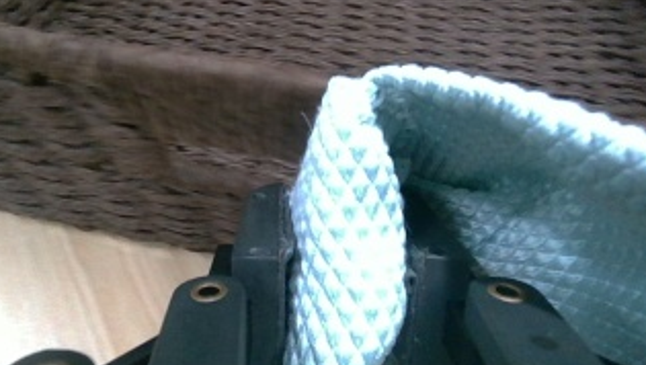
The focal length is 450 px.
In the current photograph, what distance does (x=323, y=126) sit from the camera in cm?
7.3

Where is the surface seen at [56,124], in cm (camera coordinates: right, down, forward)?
(-8.2, -1.8, 13.2)

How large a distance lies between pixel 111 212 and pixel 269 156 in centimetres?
10.3

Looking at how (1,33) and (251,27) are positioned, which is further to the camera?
(251,27)

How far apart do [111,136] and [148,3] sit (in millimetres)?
203

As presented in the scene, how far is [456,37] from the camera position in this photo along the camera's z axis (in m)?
0.28

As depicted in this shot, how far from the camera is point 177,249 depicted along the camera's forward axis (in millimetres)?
202

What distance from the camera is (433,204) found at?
9.2cm

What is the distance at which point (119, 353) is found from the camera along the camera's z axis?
17.6 cm

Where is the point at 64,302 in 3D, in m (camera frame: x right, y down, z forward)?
(-0.114, 0.053, 0.186)

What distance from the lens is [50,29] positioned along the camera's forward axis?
0.899 ft

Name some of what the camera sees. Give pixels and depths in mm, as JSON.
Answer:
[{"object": "basket wall", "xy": [111, 80], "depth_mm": 108}, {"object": "cloth", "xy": [521, 204], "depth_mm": 81}]

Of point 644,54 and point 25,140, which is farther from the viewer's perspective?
point 644,54

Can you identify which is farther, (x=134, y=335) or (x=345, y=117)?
(x=134, y=335)

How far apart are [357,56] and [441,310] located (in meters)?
0.22

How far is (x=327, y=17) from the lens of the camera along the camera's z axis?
0.952 feet

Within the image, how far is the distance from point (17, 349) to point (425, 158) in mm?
187

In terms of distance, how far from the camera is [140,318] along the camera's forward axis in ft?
0.60
